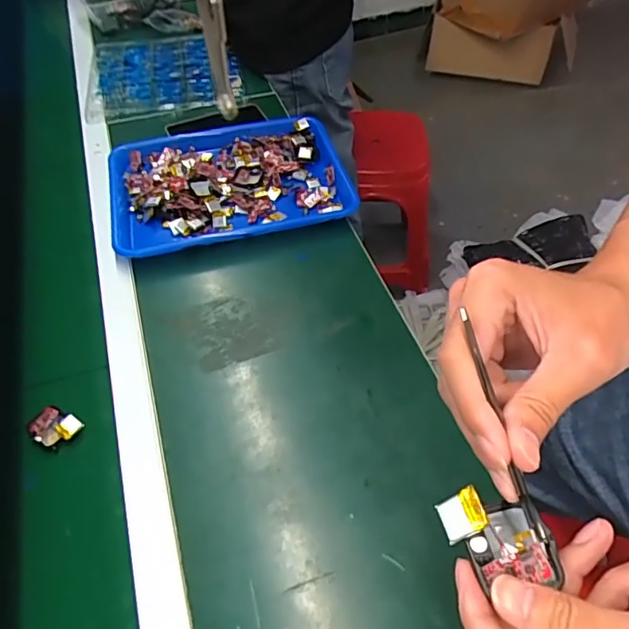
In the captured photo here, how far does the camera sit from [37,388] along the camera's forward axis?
0.598 metres

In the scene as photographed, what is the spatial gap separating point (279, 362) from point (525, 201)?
145.5 centimetres

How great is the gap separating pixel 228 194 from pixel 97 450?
0.385 m

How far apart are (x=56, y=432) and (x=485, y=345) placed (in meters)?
0.463

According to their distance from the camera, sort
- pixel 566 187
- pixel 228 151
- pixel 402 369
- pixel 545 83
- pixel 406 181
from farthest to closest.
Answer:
pixel 545 83 > pixel 566 187 > pixel 406 181 > pixel 228 151 > pixel 402 369

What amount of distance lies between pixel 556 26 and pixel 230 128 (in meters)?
1.802

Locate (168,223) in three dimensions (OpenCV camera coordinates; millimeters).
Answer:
(-199, -124, 726)

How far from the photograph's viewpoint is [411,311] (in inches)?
48.42

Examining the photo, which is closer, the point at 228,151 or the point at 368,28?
the point at 228,151

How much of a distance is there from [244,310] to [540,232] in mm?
720

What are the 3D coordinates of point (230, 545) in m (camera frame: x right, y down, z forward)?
(-0.075, 0.207, 0.479)

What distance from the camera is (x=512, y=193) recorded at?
1.793 meters

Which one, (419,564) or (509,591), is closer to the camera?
(509,591)

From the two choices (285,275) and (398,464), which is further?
(285,275)

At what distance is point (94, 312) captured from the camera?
0.776m

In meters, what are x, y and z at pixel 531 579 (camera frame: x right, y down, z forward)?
(0.094, 0.115, 0.231)

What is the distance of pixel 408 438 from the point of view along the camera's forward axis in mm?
525

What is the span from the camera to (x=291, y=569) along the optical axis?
0.463 m

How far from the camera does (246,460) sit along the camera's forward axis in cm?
52.5

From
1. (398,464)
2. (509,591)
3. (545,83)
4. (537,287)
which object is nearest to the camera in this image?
(509,591)

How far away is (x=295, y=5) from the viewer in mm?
885

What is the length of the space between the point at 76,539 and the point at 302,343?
0.296 metres

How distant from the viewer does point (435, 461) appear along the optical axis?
0.506m
